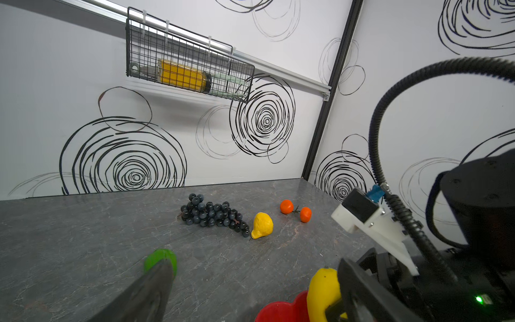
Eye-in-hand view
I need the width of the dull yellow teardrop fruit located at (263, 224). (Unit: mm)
49
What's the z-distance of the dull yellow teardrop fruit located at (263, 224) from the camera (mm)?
444
